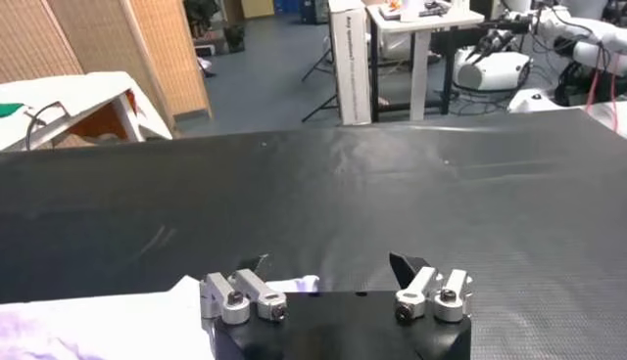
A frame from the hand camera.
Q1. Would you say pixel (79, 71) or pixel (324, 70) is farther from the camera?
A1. It's pixel (324, 70).

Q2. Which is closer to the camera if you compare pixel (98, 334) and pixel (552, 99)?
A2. Going with pixel (98, 334).

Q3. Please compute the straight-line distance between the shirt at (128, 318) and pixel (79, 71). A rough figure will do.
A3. Around 242 centimeters.

